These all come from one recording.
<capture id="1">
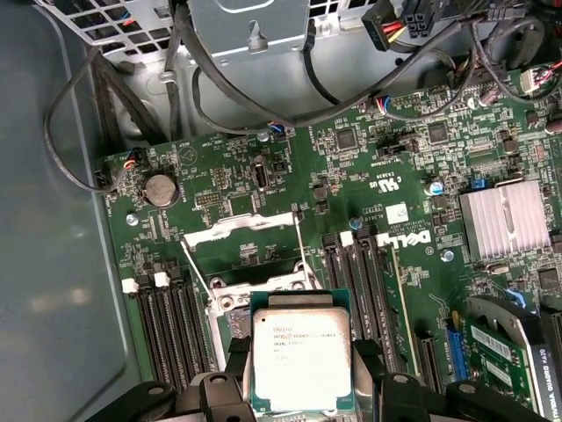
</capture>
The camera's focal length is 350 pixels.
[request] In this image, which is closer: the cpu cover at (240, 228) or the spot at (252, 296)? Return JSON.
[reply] {"answer": "spot at (252, 296)"}
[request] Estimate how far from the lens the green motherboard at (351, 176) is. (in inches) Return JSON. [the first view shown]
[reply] {"answer_in": 8.8}
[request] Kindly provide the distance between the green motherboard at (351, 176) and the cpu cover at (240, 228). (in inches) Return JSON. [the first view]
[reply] {"answer_in": 3.1}
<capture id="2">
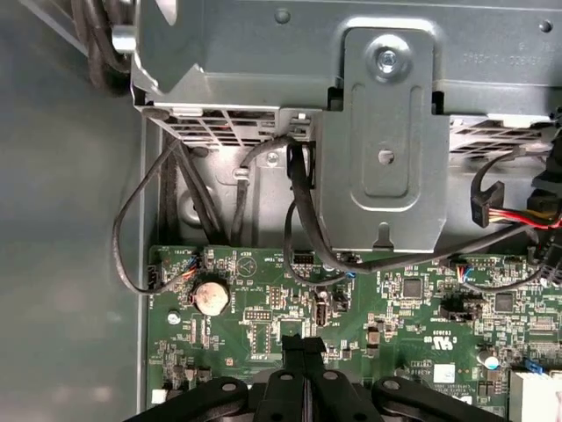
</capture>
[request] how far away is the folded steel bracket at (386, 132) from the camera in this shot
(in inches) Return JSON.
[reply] {"answer_in": 5.1}
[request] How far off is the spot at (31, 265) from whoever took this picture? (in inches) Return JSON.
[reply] {"answer_in": 4.5}
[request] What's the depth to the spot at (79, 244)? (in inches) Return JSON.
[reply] {"answer_in": 5.6}
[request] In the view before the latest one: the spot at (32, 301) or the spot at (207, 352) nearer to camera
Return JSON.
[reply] {"answer": "spot at (32, 301)"}
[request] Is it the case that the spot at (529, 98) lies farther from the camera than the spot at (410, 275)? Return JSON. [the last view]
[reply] {"answer": false}
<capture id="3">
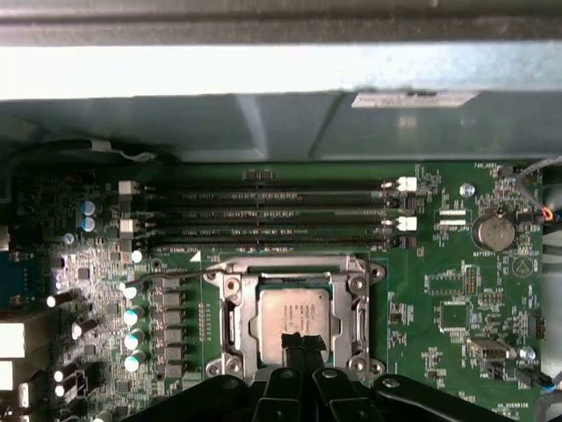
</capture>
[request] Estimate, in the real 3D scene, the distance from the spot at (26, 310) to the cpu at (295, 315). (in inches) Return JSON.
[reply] {"answer_in": 5.9}
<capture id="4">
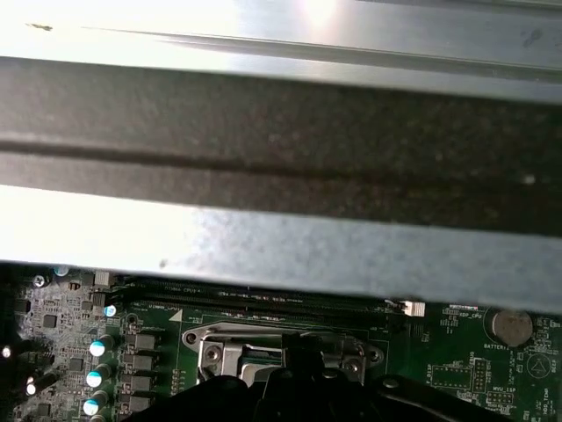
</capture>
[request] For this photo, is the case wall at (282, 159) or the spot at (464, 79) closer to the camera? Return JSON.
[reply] {"answer": "case wall at (282, 159)"}
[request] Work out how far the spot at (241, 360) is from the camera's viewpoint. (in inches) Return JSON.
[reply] {"answer_in": 6.8}
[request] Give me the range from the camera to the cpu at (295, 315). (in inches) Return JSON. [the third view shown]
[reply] {"answer_in": 7.5}
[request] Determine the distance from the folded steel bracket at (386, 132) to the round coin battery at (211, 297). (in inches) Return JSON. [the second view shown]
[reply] {"answer_in": 5.4}
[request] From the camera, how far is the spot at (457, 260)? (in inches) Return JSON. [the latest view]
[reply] {"answer_in": 1.2}
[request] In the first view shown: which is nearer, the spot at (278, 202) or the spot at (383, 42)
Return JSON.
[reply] {"answer": "spot at (383, 42)"}
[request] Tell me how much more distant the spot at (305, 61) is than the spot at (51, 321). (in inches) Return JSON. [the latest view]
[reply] {"answer_in": 1.2}
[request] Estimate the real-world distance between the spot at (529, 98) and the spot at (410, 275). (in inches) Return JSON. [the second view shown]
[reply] {"answer_in": 4.6}
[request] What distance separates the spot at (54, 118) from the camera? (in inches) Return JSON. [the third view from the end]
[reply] {"answer_in": 4.9}
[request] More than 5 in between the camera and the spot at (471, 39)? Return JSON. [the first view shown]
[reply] {"answer": true}
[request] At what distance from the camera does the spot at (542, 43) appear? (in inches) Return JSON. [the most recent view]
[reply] {"answer_in": 8.0}
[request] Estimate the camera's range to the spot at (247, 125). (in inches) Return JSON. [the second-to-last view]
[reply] {"answer_in": 5.3}
